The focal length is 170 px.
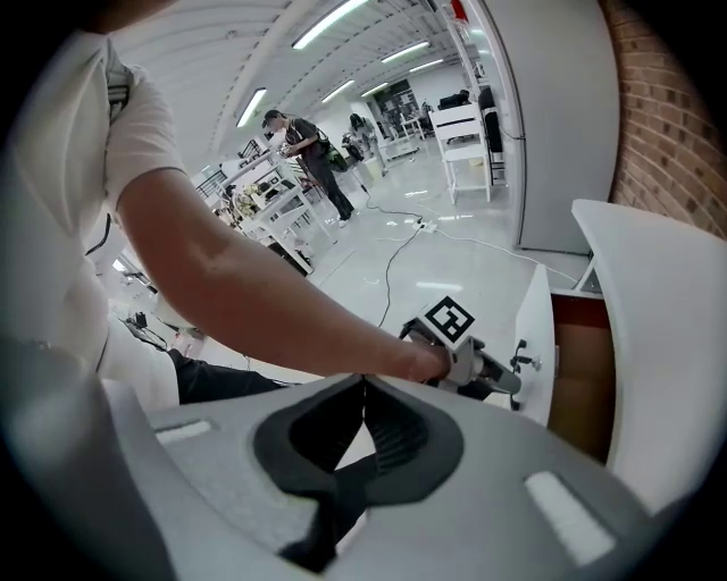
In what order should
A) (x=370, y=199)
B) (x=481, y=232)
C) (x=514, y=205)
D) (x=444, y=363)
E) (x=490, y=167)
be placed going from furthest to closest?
(x=370, y=199) > (x=490, y=167) > (x=481, y=232) > (x=514, y=205) > (x=444, y=363)

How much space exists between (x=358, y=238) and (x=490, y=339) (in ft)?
5.52

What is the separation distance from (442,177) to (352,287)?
210.2 cm

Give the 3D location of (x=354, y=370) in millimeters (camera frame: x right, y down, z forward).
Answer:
(-12, 89, 180)

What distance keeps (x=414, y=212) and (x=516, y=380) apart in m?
1.93

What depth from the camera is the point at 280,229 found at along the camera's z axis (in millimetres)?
1711

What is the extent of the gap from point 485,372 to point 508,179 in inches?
55.92

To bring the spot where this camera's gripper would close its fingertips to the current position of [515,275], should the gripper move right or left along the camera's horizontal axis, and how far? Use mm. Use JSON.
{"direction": "right", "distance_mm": 915}

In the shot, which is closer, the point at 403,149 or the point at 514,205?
the point at 514,205

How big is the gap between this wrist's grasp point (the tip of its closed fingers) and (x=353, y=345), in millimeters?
71

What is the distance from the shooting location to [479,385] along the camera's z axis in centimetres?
19.1

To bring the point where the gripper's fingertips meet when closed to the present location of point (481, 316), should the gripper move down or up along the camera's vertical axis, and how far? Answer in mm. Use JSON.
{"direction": "down", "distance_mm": 85}

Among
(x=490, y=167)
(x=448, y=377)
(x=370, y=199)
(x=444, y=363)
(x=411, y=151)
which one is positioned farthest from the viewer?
(x=411, y=151)

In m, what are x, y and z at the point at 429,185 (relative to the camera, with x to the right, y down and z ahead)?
(0.882, -1.443, 2.069)

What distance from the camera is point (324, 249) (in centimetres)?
226.8

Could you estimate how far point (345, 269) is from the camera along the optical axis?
172.2 centimetres

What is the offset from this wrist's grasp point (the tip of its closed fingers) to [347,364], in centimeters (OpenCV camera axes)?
(-1.3, 2.7, 7.0)

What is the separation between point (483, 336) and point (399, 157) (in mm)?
5038

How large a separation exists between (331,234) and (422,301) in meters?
1.84

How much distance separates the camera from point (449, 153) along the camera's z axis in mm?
1271

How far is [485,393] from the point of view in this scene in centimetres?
19.3

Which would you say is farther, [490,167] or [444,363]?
[490,167]

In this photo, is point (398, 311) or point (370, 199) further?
point (370, 199)

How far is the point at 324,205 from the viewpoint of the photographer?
3716 millimetres

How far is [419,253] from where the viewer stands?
1346 millimetres

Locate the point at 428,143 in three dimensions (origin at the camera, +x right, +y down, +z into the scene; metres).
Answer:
(1.875, -4.373, 4.022)

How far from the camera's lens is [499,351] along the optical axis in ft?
2.23
